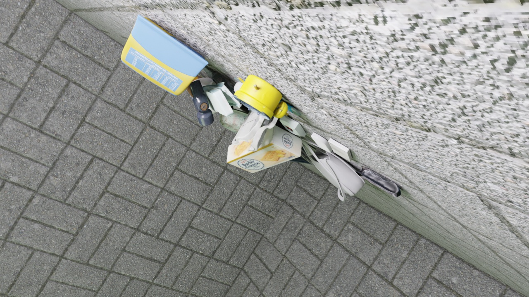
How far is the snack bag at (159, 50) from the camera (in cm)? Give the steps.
Endpoints: (129, 35), (192, 80)
Physical size ≈ 16.5 cm
Apparent size = √((192 − 129)² + (80 − 35)²) = 77 px
Focal length ≈ 380 px
Depth = focal length × physical size / apparent size = 380 × 16.5 / 77 = 81.4 cm
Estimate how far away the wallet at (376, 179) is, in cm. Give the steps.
Endpoints: (358, 170), (401, 194)
Physical size ≈ 12.4 cm
Apparent size = √((401 − 358)² + (194 − 170)²) = 49 px
Depth = focal length × physical size / apparent size = 380 × 12.4 / 49 = 96.2 cm
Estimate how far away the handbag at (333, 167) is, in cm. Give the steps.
Endpoints: (312, 134), (357, 192)
Physical size ≈ 22.1 cm
Apparent size = √((357 − 312)² + (192 − 134)²) = 73 px
Depth = focal length × physical size / apparent size = 380 × 22.1 / 73 = 115.0 cm
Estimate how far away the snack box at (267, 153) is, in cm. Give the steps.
Endpoints: (227, 162), (299, 138)
Physical size ≈ 21.5 cm
Apparent size = √((299 − 227)² + (162 − 138)²) = 76 px
Depth = focal length × physical size / apparent size = 380 × 21.5 / 76 = 107.5 cm
